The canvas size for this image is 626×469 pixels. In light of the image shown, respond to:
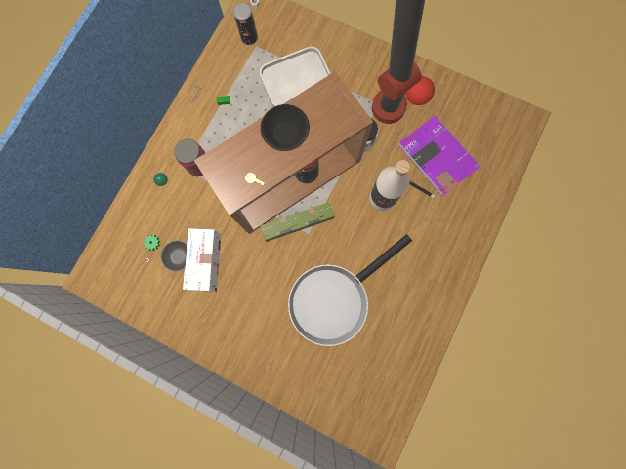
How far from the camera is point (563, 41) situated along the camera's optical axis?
6.906ft

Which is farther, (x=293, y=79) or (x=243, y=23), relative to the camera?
(x=293, y=79)

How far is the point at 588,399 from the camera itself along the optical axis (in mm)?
1869

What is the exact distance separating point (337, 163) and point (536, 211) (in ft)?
3.932

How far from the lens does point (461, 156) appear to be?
48.98 inches

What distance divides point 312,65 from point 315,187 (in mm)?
391

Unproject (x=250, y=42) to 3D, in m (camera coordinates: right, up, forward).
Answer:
(-0.195, 0.597, 1.307)

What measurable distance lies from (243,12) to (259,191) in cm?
59.0

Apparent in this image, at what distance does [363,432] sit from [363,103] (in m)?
0.921

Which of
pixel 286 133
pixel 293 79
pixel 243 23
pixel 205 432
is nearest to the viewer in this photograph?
pixel 286 133

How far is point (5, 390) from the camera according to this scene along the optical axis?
1889 mm

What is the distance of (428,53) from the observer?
2.103 metres

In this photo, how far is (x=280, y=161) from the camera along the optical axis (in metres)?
0.967

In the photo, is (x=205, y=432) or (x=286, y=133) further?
(x=205, y=432)

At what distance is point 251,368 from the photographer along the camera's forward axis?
1.184 meters

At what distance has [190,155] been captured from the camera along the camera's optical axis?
1138mm

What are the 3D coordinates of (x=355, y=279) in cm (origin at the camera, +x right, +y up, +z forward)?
(10.7, -11.2, 110.4)

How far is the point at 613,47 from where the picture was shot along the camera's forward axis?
2.098 metres

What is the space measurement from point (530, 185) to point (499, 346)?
0.738 meters

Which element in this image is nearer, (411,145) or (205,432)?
(411,145)

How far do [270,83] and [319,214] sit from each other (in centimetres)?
44.5

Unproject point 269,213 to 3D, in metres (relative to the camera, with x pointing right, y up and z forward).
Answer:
(-0.127, 0.063, 1.227)

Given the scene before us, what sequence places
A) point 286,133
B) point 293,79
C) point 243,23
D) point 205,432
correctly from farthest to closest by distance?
point 205,432 → point 293,79 → point 243,23 → point 286,133
